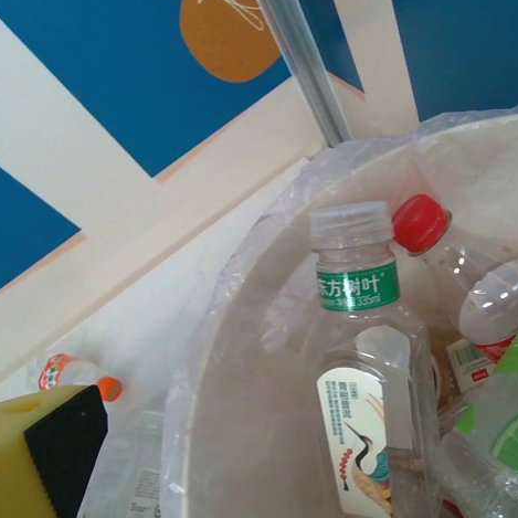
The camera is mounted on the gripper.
If you extend the line from the green-banded bottle near x=358, y=320 through the red-capped bottle near x=444, y=247 beyond the red-capped bottle near x=444, y=247, does it keep heading left or right horizontally?
Options: left | right
right
Which side should I shove the green-banded bottle near x=358, y=320 from, right or left, so it slides out of the frame across the more distant side edge?
Options: right | left
right
